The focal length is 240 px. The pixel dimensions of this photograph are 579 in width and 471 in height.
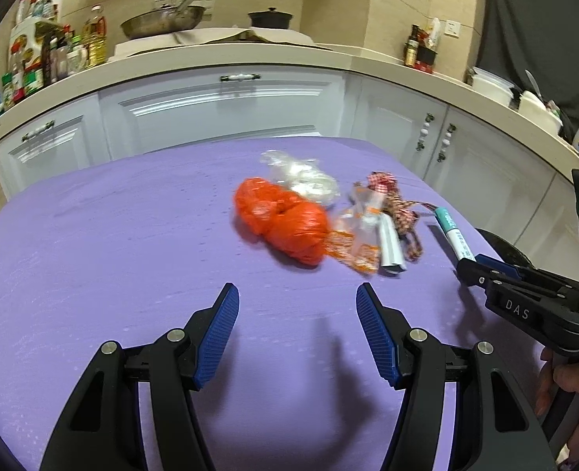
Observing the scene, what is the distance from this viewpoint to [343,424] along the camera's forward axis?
4.11 inches

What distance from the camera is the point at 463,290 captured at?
6.92 inches

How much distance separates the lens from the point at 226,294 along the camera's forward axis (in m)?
0.11

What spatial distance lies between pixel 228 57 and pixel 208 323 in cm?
66.2

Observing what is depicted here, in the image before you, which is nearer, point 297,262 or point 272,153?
point 297,262

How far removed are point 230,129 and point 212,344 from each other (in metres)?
0.69

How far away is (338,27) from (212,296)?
3.829 feet

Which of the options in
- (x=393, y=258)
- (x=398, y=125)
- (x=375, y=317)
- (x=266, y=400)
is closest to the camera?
(x=375, y=317)

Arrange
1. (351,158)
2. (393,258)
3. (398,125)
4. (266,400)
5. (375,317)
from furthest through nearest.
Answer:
(398,125) > (351,158) > (393,258) > (266,400) > (375,317)

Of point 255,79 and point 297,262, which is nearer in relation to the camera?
point 297,262

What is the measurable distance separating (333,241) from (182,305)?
5.02 inches

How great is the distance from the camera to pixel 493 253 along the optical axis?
218 millimetres

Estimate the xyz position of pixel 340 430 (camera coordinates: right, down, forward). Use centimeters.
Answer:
(2.7, 11.1, 10.2)

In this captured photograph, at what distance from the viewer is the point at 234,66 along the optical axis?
0.53m

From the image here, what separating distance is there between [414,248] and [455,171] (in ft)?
1.70

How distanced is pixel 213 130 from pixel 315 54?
15.76 inches

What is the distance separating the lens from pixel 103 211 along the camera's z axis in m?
0.22

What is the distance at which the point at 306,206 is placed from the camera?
178 mm

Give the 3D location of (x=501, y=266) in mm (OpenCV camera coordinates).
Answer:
(189, 30, 154)

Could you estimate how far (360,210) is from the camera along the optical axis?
185 mm

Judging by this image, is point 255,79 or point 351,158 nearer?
point 351,158

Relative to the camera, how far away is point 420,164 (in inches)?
24.72

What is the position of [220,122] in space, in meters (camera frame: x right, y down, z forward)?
(-0.203, -0.325, 0.630)
